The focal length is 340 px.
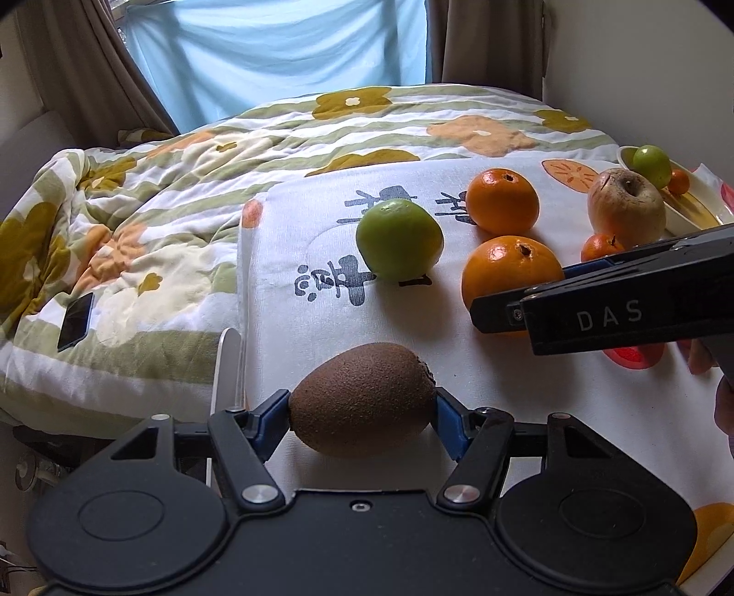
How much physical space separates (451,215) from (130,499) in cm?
27.3

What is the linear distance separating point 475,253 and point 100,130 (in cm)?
172.3

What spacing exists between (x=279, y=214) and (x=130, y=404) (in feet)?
1.230

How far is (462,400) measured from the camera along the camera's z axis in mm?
167

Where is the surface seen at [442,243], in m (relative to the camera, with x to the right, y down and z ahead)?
(0.051, -0.047, 0.208)

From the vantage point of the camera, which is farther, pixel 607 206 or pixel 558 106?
pixel 558 106

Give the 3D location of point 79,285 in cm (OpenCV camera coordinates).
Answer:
(-62.2, -7.1, 56.1)

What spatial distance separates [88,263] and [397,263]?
0.776m

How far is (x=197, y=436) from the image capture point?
0.087 meters

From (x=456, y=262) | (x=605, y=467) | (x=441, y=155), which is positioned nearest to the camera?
(x=605, y=467)

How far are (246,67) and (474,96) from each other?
955 mm

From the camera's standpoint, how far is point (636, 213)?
7.22 inches

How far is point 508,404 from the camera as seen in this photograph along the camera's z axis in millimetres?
163

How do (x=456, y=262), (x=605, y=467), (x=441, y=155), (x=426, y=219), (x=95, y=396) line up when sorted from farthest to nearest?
1. (x=441, y=155)
2. (x=95, y=396)
3. (x=456, y=262)
4. (x=426, y=219)
5. (x=605, y=467)

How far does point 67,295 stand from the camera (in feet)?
1.763

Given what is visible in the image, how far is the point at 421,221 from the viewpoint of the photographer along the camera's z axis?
195 mm

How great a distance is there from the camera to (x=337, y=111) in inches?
37.46

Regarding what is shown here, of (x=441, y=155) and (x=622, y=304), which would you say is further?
(x=441, y=155)

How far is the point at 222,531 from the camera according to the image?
4.9 centimetres

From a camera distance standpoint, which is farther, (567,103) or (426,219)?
(567,103)

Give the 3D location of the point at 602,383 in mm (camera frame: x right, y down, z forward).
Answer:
(141, 38, 161)

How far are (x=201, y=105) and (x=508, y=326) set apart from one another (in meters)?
1.635

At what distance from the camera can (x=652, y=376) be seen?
0.514 ft
